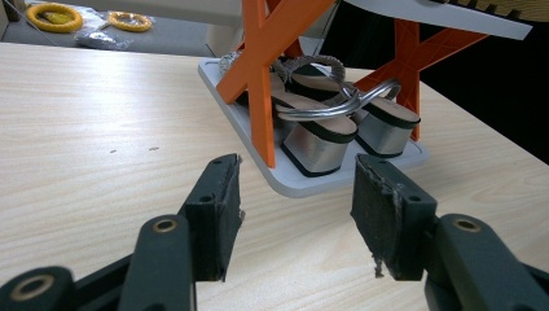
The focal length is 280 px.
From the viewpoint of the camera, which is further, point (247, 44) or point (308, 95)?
point (308, 95)

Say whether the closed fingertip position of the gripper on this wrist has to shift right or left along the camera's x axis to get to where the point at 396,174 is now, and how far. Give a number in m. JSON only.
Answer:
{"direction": "right", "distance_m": 0.028}

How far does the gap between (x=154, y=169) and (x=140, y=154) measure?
0.069ft

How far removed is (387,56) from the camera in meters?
1.308

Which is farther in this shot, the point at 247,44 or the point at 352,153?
the point at 352,153

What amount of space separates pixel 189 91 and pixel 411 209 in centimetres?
32.3

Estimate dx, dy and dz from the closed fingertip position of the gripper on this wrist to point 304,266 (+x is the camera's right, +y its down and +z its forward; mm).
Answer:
(13, 74, 93)

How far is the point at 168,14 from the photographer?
4.536ft

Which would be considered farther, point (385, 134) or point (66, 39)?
point (66, 39)

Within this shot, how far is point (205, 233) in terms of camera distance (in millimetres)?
73

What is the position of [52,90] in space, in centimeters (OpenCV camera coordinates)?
(-22.2, -6.6, 27.8)

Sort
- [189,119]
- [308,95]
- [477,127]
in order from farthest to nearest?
[477,127], [308,95], [189,119]

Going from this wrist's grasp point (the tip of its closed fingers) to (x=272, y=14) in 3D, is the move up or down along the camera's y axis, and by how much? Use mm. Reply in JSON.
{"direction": "up", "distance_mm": 121}

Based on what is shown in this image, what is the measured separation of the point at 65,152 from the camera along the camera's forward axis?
0.733 ft

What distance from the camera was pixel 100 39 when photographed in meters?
1.617

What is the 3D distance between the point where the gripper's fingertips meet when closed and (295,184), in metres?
0.142

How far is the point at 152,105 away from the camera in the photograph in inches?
11.97

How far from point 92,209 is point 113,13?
2248 mm

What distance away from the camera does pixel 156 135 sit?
0.269 m

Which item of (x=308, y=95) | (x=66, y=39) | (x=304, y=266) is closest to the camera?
(x=304, y=266)

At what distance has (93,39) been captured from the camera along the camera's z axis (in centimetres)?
160.3

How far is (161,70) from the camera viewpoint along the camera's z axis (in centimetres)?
36.5

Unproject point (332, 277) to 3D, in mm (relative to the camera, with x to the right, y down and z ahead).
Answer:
(42, 90, 206)

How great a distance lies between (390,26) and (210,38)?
126.1 cm

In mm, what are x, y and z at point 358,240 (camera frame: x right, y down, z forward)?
(72, 72, 240)

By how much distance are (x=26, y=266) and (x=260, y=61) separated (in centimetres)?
21.4

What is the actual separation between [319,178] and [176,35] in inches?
83.56
